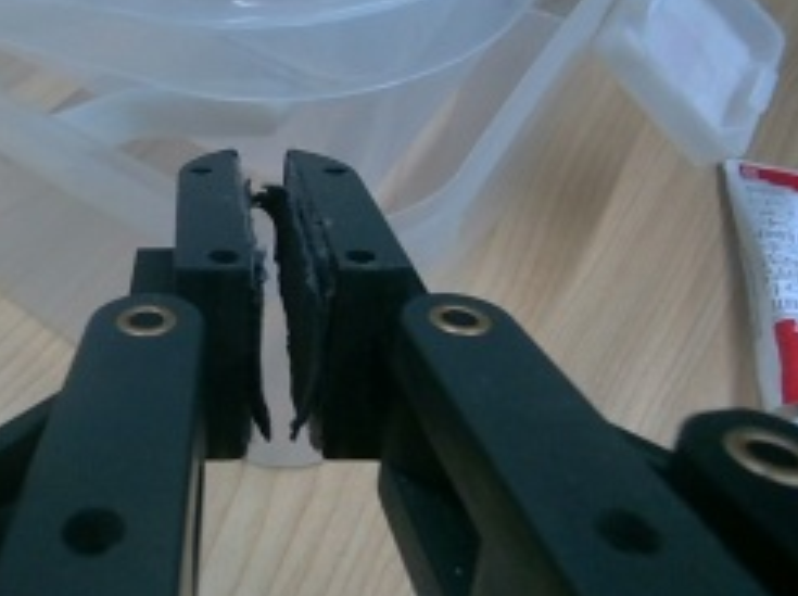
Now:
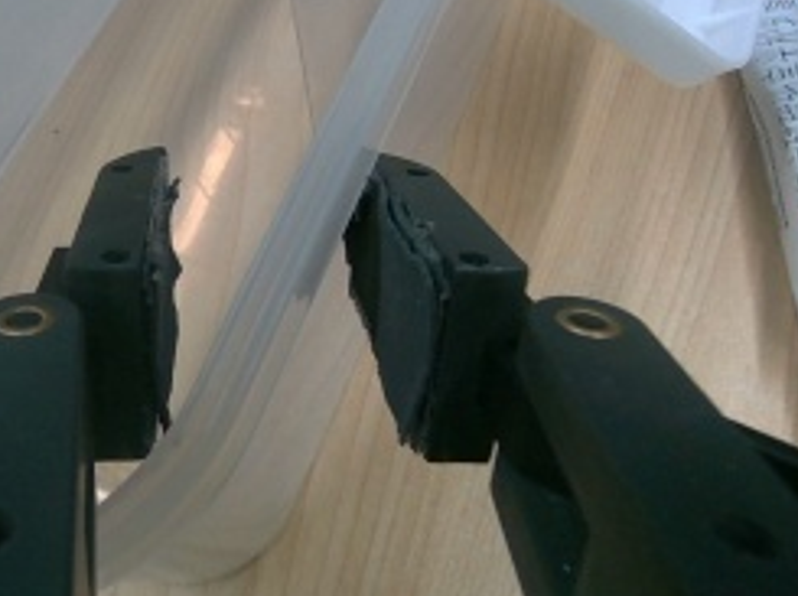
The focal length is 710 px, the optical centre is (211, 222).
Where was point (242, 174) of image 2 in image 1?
hidden
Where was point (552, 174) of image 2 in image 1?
[587, 267]
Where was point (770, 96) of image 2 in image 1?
[758, 247]
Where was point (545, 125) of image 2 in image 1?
[586, 234]
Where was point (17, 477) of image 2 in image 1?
on the gripper
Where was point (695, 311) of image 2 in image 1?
[683, 384]
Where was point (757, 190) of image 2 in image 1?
[740, 315]
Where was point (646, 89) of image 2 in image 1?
[666, 228]
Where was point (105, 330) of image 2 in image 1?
on the gripper
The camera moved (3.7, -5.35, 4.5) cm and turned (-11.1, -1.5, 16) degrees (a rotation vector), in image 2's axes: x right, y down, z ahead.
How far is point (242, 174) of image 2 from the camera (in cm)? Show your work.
In image 1: hidden, so can't triangulate
Depth by eye ≈ 20.5 cm
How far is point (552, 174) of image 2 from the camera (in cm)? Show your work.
In image 1: (587, 267)
Lens distortion: small
With the camera's turn undone = (587, 267) rotated by (11.1, 1.5, -16) degrees = (597, 18)
Parallax in y = 18 − 174 = -156 px
Pixels from centre = 18 − 222 = -204 px
Depth = (focal length × move down − pixels from centre × move ahead) / parallax = (710 × (-5.35) − (-204) × 4.5) / (-156) = (-3798.5 − (-918)) / (-156) = -2880.5 / (-156) = 18.5 cm
